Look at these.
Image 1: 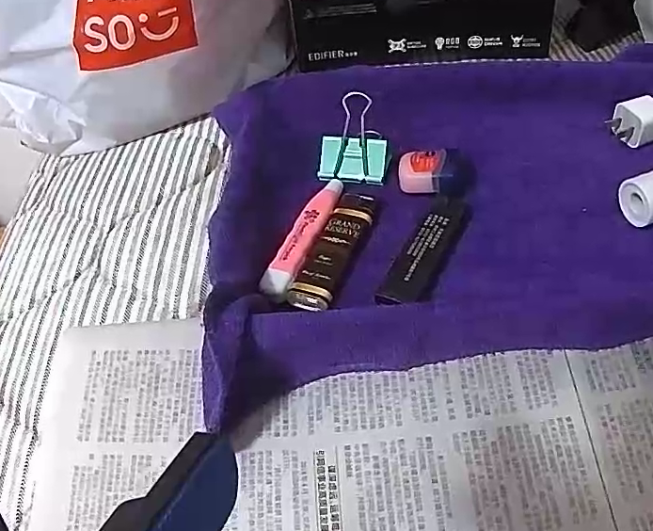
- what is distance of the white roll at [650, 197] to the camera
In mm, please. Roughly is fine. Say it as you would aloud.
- two hundred seventy-nine millimetres
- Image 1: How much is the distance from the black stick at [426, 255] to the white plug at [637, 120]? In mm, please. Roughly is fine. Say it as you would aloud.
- one hundred seventy-seven millimetres
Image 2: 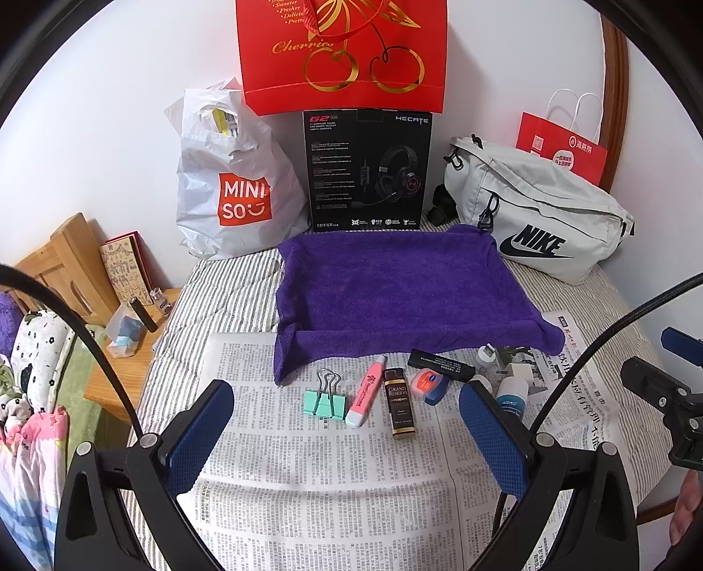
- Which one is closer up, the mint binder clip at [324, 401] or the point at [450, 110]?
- the mint binder clip at [324, 401]
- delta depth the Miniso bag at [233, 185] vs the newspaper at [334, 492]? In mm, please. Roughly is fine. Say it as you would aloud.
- one hundred fifty-one millimetres
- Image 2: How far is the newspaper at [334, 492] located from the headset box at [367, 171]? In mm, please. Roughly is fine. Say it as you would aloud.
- four hundred fifty-six millimetres
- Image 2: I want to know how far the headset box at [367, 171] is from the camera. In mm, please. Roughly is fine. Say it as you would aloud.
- four hundred twenty-one millimetres
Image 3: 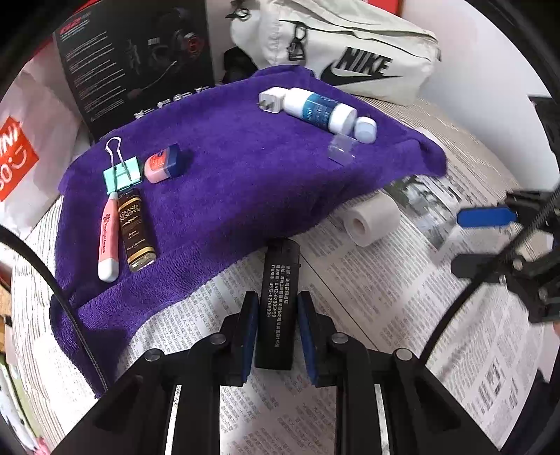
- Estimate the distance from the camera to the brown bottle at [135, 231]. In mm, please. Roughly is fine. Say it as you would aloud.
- one hundred thirty-three millimetres
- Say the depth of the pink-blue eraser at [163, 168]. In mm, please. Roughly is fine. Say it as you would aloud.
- one hundred fifty-seven millimetres
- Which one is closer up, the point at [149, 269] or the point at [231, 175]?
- the point at [149, 269]
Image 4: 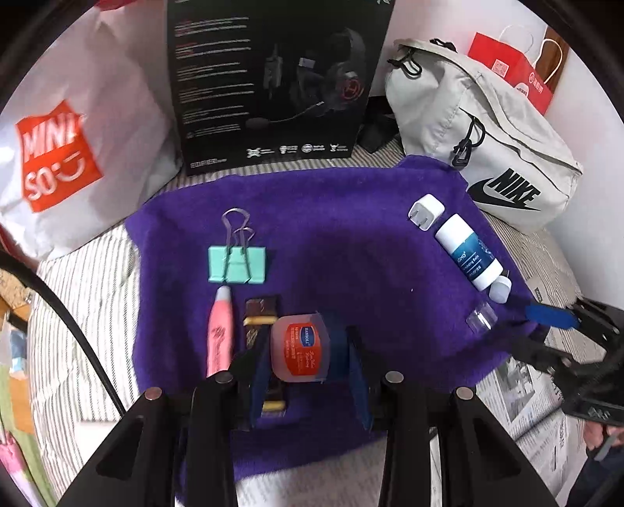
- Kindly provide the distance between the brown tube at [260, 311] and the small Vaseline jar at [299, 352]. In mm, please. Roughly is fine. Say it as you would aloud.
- fifty-eight millimetres
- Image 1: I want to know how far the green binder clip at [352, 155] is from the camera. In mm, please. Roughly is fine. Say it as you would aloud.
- three hundred fifty millimetres
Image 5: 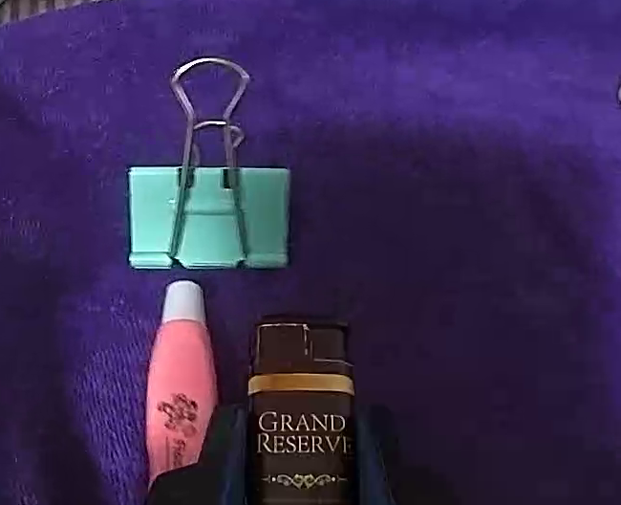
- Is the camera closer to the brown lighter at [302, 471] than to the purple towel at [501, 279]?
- yes
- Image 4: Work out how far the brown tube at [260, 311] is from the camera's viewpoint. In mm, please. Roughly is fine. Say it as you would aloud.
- one hundred fifty-four millimetres
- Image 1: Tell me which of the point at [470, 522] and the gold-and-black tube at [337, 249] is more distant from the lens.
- the gold-and-black tube at [337, 249]
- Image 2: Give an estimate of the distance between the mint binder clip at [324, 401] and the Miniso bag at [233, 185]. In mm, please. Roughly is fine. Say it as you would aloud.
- three hundred twenty-nine millimetres
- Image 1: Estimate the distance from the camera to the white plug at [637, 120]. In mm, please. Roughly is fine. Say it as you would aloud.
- three hundred twenty-eight millimetres
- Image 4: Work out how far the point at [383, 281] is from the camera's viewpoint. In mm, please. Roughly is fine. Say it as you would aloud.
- one hundred ninety millimetres
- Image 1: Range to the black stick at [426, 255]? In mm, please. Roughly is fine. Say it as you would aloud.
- two hundred ninety-two millimetres
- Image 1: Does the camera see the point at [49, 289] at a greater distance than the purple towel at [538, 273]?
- yes
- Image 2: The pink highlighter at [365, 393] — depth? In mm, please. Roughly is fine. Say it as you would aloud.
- two hundred sixty-five millimetres
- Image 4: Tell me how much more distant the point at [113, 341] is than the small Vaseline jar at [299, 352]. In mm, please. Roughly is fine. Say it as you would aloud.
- thirty-three millimetres
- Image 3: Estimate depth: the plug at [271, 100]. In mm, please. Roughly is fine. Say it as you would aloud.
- two hundred twelve millimetres
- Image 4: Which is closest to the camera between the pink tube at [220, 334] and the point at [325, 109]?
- the pink tube at [220, 334]
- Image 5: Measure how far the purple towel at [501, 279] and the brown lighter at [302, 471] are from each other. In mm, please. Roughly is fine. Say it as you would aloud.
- eighty-six millimetres
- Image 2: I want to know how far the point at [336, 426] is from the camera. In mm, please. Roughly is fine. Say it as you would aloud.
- two hundred fifty-two millimetres
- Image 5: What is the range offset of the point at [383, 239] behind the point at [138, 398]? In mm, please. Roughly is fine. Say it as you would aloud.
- thirty-two millimetres
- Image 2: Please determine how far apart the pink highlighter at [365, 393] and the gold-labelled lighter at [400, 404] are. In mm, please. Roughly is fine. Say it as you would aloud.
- thirty-eight millimetres
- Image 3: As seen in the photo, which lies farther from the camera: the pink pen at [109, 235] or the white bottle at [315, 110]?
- the white bottle
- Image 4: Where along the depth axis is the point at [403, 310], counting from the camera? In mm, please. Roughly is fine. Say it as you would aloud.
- one hundred seventy-nine millimetres
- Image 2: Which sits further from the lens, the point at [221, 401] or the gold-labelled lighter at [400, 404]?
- the gold-labelled lighter at [400, 404]
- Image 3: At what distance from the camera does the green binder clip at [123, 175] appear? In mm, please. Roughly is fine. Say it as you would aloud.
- one hundred sixty-two millimetres
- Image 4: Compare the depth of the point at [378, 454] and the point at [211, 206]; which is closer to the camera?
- the point at [378, 454]
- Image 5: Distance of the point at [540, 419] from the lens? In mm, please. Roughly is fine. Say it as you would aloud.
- one hundred forty-five millimetres
